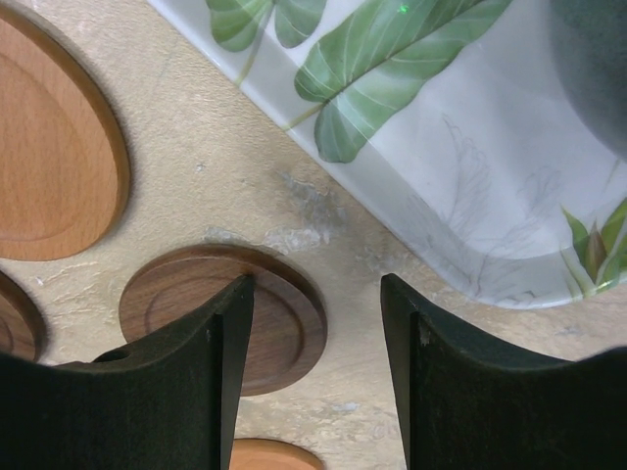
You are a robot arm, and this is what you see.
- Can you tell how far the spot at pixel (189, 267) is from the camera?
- I'd say 14.6 centimetres.
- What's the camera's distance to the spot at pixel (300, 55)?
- 10.6 centimetres or so.
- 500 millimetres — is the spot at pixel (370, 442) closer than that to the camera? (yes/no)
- Yes
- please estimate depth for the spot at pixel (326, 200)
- About 13.8 centimetres from the camera.
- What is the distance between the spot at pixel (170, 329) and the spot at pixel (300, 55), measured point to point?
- They're about 8.0 centimetres apart.
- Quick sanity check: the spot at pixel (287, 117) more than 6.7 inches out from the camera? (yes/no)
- No
